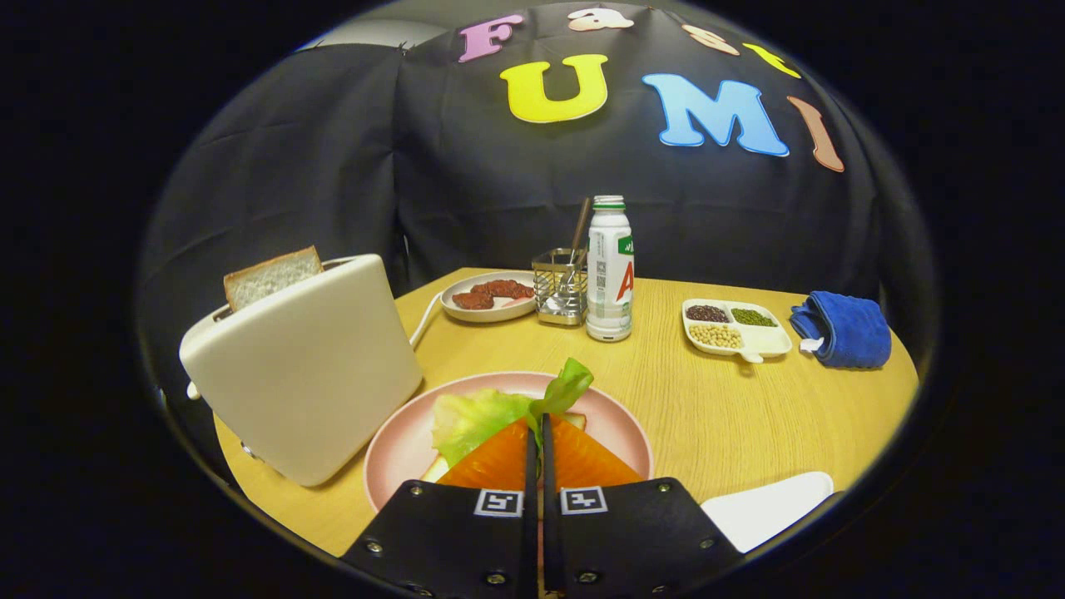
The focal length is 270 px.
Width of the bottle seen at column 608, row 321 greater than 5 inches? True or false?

false

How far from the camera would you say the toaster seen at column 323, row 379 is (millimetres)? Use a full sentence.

In this image, the depth of the toaster seen at column 323, row 379 is roughly 155 millimetres.

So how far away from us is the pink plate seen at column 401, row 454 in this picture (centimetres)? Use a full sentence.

The estimated depth of the pink plate seen at column 401, row 454 from the camera is 17.3 centimetres.

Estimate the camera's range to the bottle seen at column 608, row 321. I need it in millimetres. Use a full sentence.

From where the picture was taken, the bottle seen at column 608, row 321 is about 335 millimetres away.

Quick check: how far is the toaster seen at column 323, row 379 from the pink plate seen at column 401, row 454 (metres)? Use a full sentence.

In the real scene, the toaster seen at column 323, row 379 and the pink plate seen at column 401, row 454 are separated by 0.094 metres, point to point.

